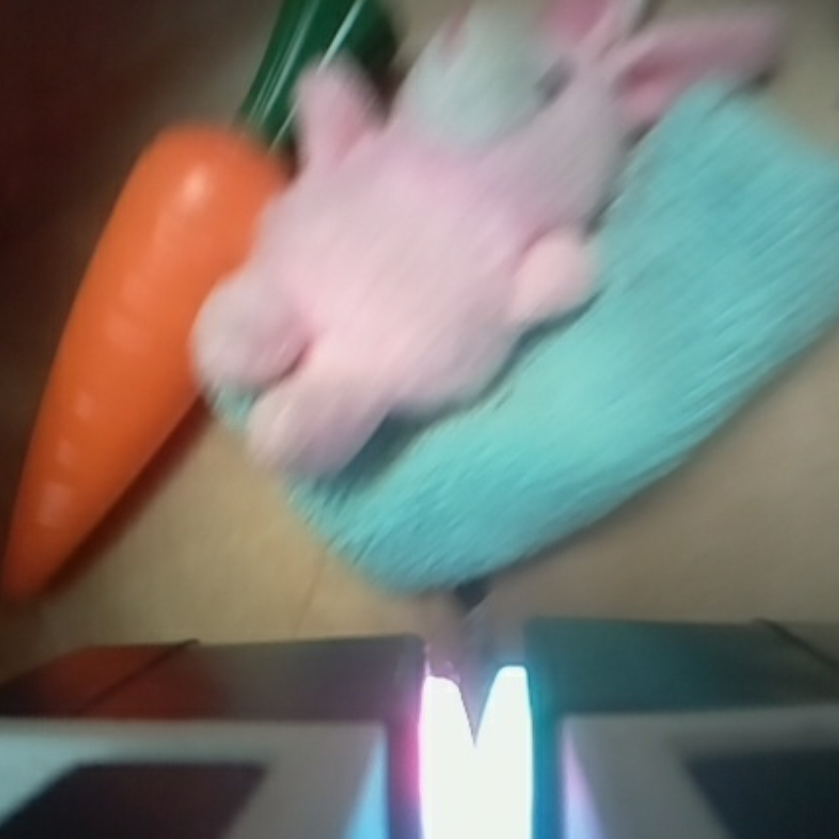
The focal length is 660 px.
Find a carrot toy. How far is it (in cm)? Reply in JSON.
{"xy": [119, 390], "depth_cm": 11.0}
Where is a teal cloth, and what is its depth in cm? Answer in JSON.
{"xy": [745, 236], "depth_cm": 8.9}
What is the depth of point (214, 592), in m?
0.132
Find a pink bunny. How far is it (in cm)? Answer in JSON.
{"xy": [424, 240], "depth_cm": 9.3}
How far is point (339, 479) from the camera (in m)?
0.100
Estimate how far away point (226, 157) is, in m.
0.104
